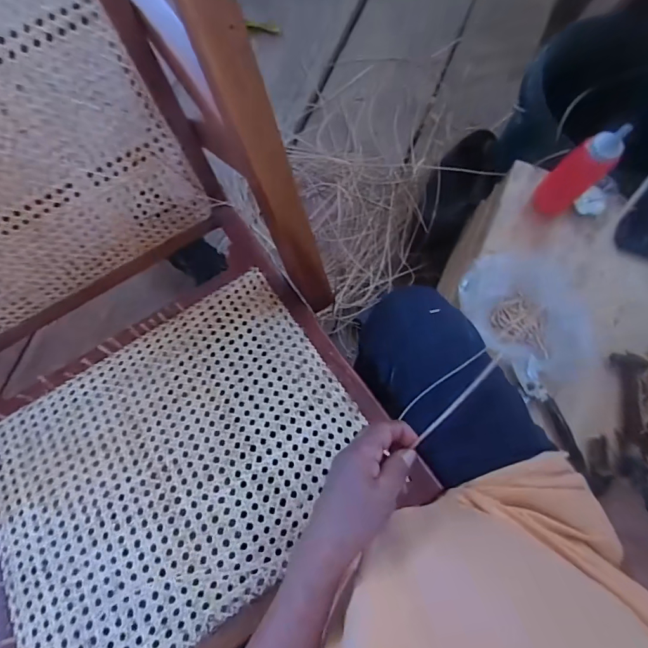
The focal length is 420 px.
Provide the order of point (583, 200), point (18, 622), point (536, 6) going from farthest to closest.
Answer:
point (536, 6), point (583, 200), point (18, 622)

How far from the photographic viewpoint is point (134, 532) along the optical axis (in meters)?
0.50

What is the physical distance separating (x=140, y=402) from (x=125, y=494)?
115 mm

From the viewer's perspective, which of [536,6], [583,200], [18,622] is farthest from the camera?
[536,6]

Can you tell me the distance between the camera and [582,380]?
59.9 centimetres

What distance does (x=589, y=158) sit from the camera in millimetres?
501

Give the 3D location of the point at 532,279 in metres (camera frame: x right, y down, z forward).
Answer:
(0.308, -0.065, 0.616)

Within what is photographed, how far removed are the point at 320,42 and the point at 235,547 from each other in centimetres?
102.5

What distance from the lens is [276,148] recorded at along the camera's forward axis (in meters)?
0.39

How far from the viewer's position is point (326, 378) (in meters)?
0.55

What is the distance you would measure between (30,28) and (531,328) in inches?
27.40

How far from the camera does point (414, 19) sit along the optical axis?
0.95 m

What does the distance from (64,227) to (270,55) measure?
65.1 cm

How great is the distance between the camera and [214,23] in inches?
11.86

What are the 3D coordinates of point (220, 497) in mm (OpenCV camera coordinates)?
(-123, 207, 506)

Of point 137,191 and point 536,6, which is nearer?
point 137,191

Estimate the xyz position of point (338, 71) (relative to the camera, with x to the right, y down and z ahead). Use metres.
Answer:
(0.034, -0.575, 0.951)

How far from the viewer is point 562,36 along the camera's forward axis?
586 millimetres

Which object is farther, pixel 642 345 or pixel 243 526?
pixel 642 345

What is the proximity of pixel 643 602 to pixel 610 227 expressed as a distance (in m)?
0.46

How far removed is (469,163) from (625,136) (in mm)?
338

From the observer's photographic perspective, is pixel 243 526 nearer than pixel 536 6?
Yes

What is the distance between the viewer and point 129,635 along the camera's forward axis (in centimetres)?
45.4
